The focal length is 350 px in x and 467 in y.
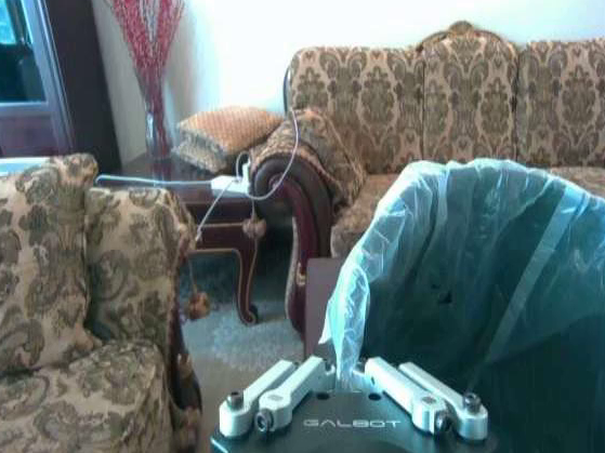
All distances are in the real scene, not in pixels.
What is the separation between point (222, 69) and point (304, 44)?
507mm

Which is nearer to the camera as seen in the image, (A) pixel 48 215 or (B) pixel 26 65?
(A) pixel 48 215

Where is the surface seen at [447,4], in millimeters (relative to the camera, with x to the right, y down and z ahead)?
(848, -967, 2009)

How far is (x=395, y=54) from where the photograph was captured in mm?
1879

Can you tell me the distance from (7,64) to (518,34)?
9.074ft

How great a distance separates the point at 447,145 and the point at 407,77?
1.152 ft

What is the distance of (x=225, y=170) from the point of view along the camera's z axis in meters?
1.721

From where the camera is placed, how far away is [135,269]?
92.8 centimetres

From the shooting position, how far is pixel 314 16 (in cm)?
206.4

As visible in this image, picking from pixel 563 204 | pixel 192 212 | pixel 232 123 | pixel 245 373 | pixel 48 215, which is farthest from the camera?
pixel 232 123

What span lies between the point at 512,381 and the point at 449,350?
0.052m

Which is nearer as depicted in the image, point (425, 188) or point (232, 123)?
point (425, 188)

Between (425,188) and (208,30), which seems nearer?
(425,188)

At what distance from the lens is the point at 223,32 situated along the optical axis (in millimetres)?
2115

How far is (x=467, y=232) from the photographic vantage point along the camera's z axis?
237mm

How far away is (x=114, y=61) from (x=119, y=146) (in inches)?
15.02

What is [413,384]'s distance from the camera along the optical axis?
13.9 cm

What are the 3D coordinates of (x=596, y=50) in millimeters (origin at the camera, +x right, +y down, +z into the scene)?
(1555, -699, 1768)

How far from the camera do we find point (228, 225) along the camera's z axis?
1.513 metres

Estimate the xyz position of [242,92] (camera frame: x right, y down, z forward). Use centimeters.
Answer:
(-35.4, -61.3, 218.4)

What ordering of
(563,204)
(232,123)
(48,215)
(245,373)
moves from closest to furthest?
1. (563,204)
2. (48,215)
3. (245,373)
4. (232,123)

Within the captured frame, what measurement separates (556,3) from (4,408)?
271.5 centimetres

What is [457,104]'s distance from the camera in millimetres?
1859
